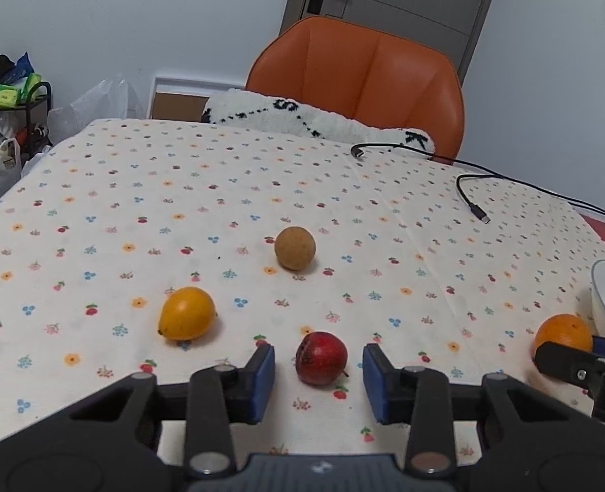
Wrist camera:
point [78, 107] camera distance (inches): 46.5
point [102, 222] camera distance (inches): 9.0
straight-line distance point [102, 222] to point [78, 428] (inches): 7.7
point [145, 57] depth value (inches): 53.5
